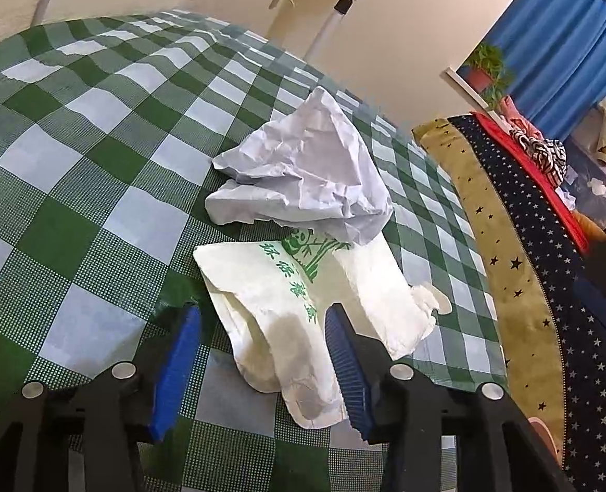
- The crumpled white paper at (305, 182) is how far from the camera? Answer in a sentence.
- The z-distance from the camera to the crumpled white paper at (305, 182) is 0.140 m.
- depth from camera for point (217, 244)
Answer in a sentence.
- Along the camera's viewing axis, point (217, 244) is 0.139 m out.
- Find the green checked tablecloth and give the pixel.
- (21, 202)
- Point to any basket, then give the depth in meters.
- I can't find the basket in this picture.
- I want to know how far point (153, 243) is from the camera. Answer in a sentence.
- The z-distance from the camera to point (153, 243) is 0.123 m.
